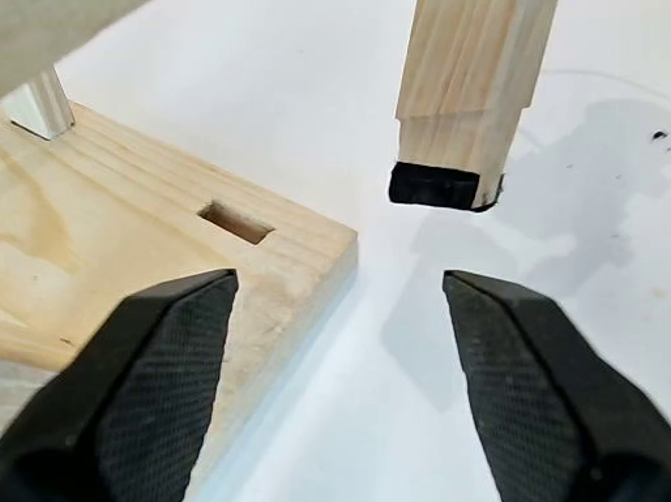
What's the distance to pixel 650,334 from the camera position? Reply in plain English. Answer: Looking through the camera, pixel 650,334 is about 17.5 cm away.
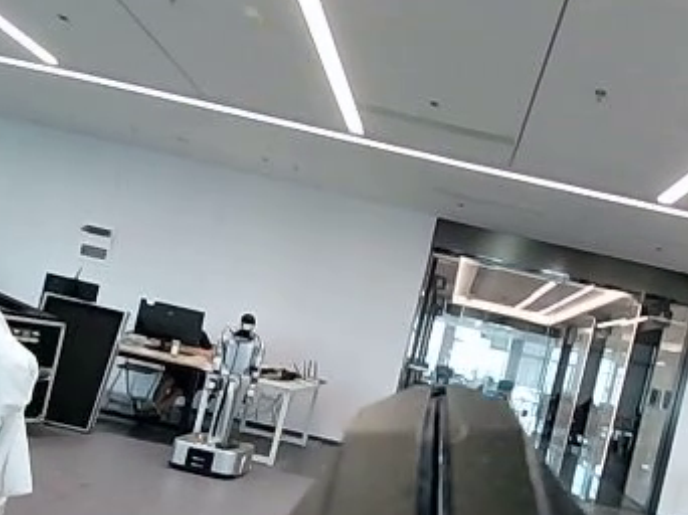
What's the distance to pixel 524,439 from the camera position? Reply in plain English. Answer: Looking through the camera, pixel 524,439 is about 7.0 cm away.
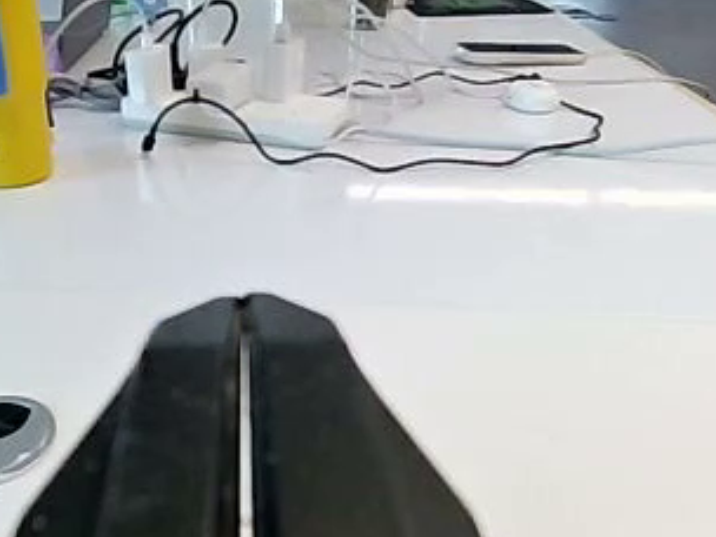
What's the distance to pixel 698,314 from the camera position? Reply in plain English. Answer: Looking through the camera, pixel 698,314 is about 43.7 cm away.
